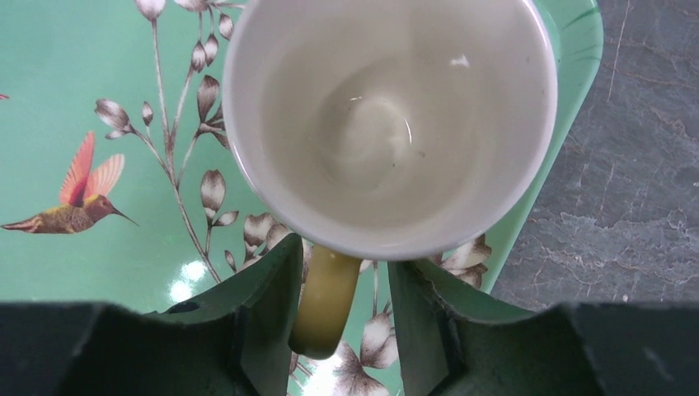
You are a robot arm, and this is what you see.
measured depth of point column 668, row 43: 19 centimeters
point column 68, row 238 z-depth: 18 centimeters
point column 30, row 299 camera depth: 19 centimeters
point column 157, row 110 depth: 18 centimeters
